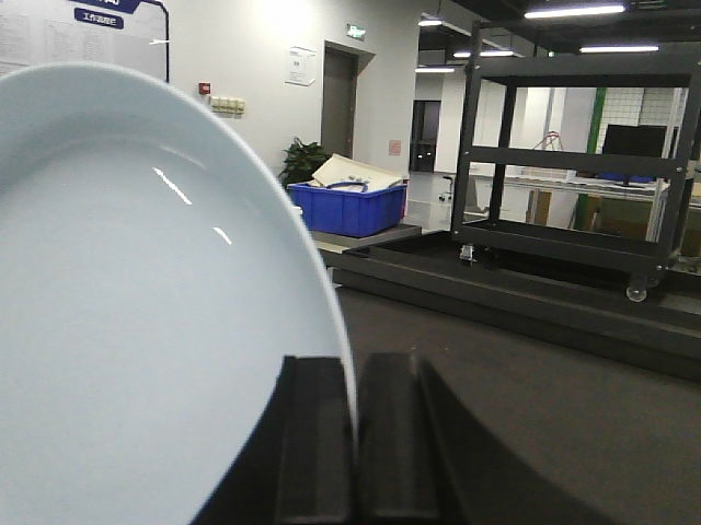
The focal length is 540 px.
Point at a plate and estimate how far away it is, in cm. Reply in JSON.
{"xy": [164, 276], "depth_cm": 16.6}
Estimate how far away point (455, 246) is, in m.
1.99
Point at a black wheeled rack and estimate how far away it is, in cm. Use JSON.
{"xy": [643, 259], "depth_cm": 143.2}
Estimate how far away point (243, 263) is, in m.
0.16
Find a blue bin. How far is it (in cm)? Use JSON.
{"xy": [352, 213], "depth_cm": 184.0}
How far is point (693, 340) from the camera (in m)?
0.87
